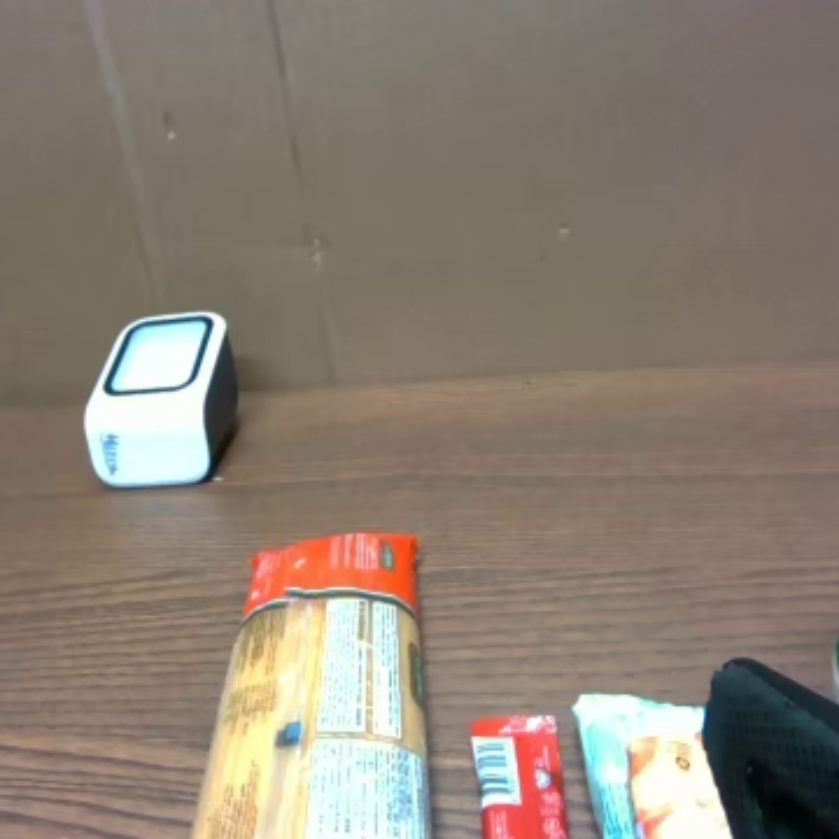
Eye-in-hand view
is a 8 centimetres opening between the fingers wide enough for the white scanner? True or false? False.
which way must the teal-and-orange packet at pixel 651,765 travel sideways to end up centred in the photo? Left.
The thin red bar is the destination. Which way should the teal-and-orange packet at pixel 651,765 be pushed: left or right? Left.
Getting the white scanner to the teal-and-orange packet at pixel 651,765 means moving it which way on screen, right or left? Right.
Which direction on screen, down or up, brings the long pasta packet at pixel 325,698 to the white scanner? Up.
